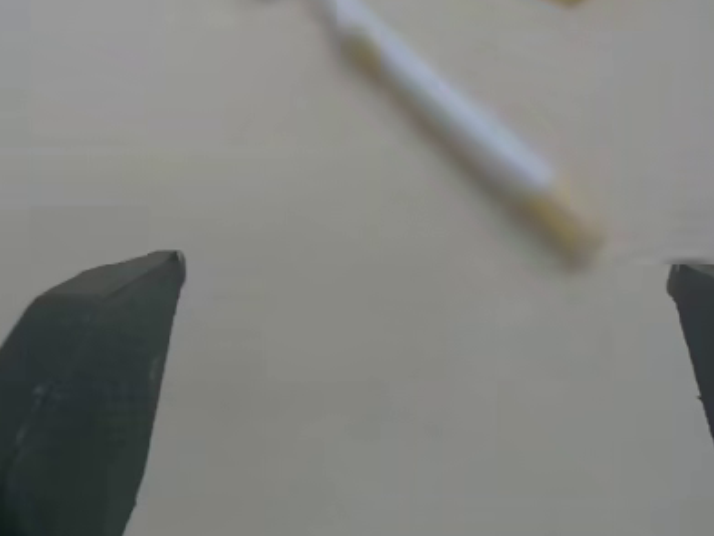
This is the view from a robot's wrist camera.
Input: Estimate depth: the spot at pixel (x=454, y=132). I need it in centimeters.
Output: 21.4 centimeters or so.
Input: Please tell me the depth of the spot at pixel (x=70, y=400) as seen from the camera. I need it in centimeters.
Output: About 6.7 centimeters.
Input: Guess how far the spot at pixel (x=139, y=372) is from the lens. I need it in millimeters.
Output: Roughly 86 millimeters from the viewpoint.
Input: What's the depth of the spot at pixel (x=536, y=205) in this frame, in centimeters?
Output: Maybe 19.8 centimeters.
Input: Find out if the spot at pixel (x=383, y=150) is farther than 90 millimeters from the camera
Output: Yes.
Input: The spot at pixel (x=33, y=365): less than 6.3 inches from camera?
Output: Yes.
